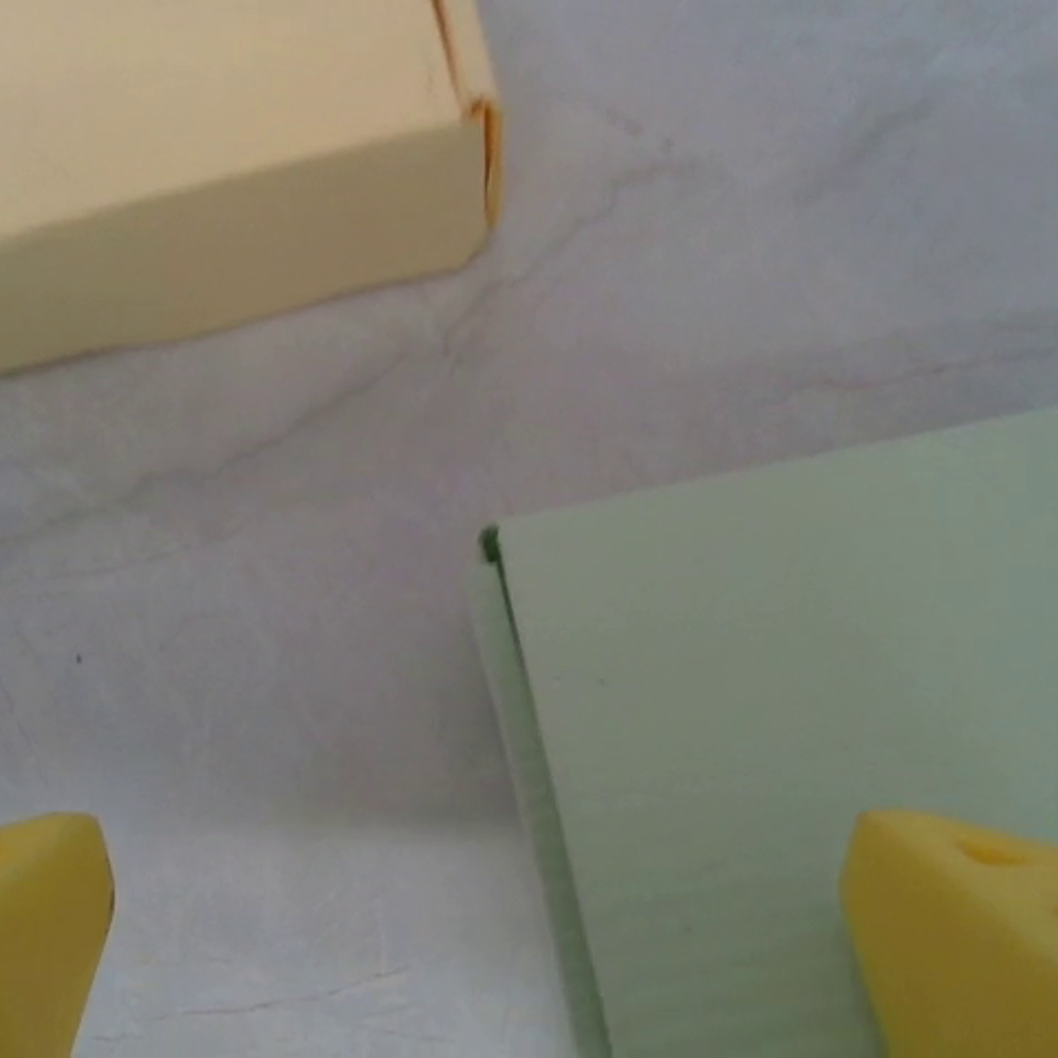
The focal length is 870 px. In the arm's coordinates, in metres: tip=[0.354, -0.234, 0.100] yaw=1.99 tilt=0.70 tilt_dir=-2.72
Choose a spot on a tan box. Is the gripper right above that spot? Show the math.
Tan box: at (23, 181)
Where the gripper would land: (473, 810)
Offset right in the picture ~ -0.081 m
Offset up in the picture ~ 0.111 m
Picture right, in the arm's axes = (cos(yaw), sin(yaw)) = (cos(1.99), sin(1.99)) = (-0.407, 0.913)
Picture up, in the arm's axes = (-sin(yaw), cos(yaw)) = (-0.913, -0.407)
Move = offset right * picture right + offset up * picture up = -0.081 * (-0.407, 0.913) + 0.111 * (-0.913, -0.407) = (-0.068, -0.119) m
New position = tip + move = (0.354, -0.234) + (-0.068, -0.119) = (0.286, -0.353) m
Length of the move = sqrt((-0.068)**2 + (-0.119)**2) = 0.137 m
Lined up (within 0.02 m)? 0.137 >= 0.02, so no
